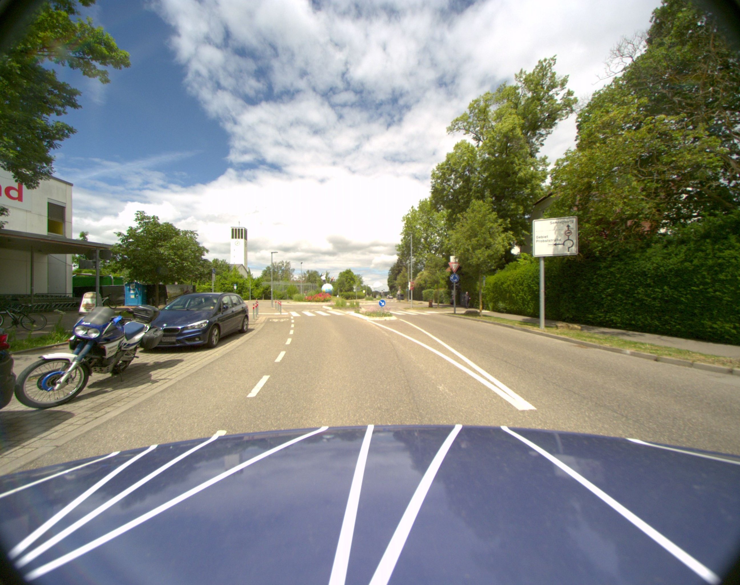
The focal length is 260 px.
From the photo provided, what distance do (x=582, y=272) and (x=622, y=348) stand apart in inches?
270

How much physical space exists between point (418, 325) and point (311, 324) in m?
5.46

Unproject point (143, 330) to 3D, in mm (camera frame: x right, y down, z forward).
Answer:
(-4639, 711, 5289)

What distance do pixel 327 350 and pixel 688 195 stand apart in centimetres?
1694

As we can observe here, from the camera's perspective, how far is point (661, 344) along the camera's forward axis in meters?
8.15

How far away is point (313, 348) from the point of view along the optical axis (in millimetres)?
7854

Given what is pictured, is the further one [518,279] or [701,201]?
[518,279]

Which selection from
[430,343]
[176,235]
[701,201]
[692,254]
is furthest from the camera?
[176,235]

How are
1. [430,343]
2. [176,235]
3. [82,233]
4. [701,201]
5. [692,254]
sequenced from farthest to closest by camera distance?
[82,233] > [176,235] > [701,201] > [692,254] > [430,343]

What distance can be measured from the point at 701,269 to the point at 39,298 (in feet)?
110

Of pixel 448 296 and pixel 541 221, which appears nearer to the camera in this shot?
pixel 541 221

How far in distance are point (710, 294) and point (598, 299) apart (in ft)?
12.8

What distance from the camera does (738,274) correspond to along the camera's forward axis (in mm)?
7353

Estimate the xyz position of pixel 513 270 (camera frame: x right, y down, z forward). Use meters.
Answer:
(11.15, -1.99, 20.43)

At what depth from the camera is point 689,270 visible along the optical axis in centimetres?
847

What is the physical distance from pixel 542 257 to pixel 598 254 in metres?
2.87

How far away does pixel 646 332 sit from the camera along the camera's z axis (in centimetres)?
992

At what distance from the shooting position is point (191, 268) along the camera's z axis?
57.6ft

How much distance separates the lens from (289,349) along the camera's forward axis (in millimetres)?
7852

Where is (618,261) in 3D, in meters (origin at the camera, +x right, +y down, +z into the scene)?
(10.81, -1.49, 11.39)

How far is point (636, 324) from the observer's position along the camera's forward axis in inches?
402

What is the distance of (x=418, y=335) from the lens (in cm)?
966

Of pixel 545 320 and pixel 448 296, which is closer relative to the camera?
pixel 545 320
